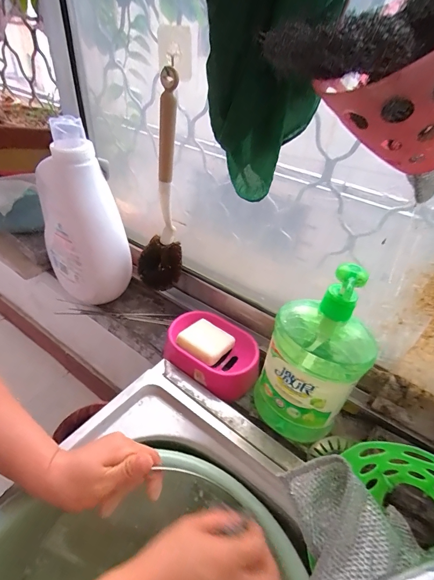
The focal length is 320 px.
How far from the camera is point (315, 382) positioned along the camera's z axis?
374 mm

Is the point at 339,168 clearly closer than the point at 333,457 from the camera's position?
No

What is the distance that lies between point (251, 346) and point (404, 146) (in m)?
0.35

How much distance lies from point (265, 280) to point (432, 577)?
1.973ft

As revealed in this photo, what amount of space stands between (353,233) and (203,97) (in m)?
0.35

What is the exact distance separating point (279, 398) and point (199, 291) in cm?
24.6

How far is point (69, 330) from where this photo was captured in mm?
1166

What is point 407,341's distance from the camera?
1.334 feet

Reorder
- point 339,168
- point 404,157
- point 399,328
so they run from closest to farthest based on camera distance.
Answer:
point 404,157, point 399,328, point 339,168

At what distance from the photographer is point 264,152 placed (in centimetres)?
32.9

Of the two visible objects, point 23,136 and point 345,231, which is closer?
point 345,231

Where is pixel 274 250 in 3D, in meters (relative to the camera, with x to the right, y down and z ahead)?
(0.118, -0.082, 0.656)

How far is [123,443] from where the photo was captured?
0.34 meters

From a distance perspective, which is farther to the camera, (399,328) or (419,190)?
(399,328)

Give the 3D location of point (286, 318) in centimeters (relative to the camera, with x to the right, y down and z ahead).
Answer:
(8.9, 3.7, 40.8)

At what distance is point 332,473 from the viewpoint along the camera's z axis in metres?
0.23

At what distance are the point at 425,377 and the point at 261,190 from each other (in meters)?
0.32

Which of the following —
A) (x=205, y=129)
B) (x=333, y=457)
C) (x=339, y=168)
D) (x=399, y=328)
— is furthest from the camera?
(x=205, y=129)

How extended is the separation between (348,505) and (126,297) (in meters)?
0.55

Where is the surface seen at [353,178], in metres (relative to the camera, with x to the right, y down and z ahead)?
(0.217, -0.178, 0.506)

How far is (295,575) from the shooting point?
342mm

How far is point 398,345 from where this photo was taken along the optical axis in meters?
0.42

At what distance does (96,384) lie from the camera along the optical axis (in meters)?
1.18
